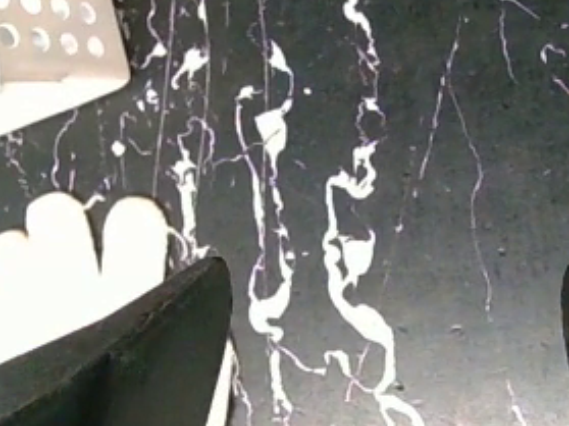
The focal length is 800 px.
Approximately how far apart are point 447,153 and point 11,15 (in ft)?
0.547

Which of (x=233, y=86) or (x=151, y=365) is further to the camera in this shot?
(x=233, y=86)

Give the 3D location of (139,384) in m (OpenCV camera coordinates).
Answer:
(-0.017, 0.021, 0.103)

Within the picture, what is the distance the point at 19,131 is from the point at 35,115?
3.3 cm

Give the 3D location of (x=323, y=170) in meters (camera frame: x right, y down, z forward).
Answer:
(0.016, -0.017, 0.323)

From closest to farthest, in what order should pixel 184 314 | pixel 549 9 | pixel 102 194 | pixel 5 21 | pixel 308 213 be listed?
pixel 184 314 < pixel 549 9 < pixel 5 21 < pixel 308 213 < pixel 102 194

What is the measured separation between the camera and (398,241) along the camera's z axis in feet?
1.016

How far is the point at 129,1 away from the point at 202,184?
8.8 cm

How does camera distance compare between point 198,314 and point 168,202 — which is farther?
point 168,202

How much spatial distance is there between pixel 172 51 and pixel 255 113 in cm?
4.9

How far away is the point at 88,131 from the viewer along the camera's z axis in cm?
38.1

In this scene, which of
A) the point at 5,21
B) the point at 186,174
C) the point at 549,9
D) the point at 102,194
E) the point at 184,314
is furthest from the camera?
the point at 102,194

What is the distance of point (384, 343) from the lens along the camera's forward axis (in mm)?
318

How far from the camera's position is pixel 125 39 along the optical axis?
14.33 inches

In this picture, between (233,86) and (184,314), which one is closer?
(184,314)

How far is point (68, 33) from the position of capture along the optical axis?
33.0 centimetres

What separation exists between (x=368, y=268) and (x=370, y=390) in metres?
0.050

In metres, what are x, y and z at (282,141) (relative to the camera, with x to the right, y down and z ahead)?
(0.000, -0.029, 0.331)

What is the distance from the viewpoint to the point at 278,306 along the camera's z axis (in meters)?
0.340

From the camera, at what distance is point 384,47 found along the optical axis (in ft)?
0.996

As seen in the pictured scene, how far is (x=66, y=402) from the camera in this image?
8.5 centimetres

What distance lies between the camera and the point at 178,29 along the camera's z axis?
1.148ft

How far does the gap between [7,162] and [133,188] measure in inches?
3.01
